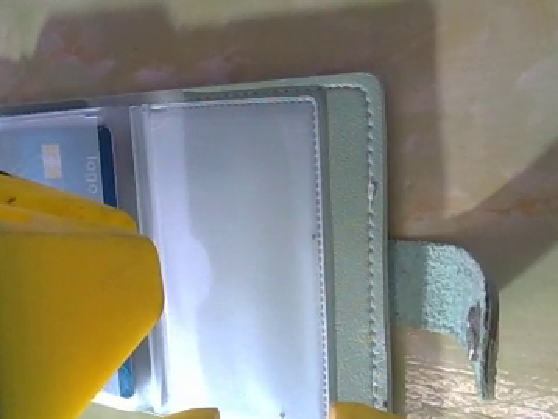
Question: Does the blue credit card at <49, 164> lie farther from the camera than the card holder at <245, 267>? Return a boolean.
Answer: True

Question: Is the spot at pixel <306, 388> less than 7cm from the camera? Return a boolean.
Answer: False

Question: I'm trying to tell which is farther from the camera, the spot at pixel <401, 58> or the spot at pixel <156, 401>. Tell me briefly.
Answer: Looks like the spot at pixel <156, 401>.

